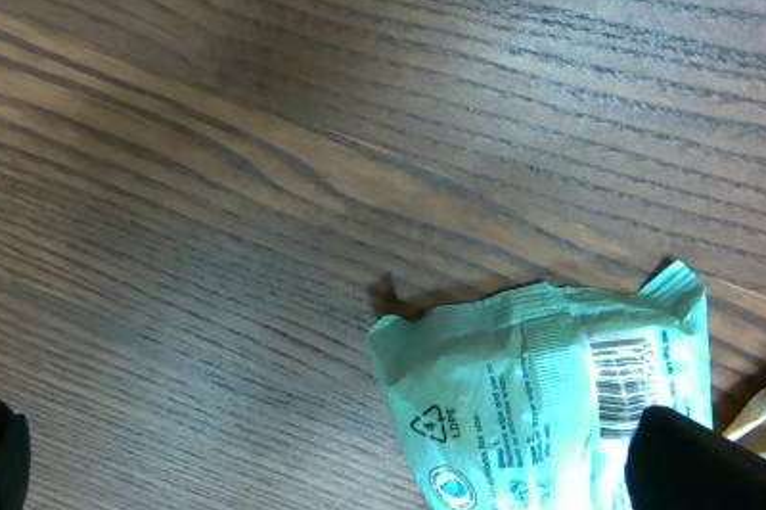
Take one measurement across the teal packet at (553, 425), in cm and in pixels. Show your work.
Real size ≈ 7.3 cm
Opposite edges: (405, 448), (710, 402)
Size in pixels = √((710 - 405)² + (448 - 402)²) = 308 px
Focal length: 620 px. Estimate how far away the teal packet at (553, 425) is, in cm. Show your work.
Depth = focal length · real size / size in pixels = 620 · 7.3 / 308 = 14.7 cm
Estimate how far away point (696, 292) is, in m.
0.151
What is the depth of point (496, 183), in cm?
15.5
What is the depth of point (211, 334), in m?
0.176
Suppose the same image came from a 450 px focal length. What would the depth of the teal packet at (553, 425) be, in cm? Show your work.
Depth = focal length · real size / size in pixels = 450 · 7.3 / 308 = 10.7 cm
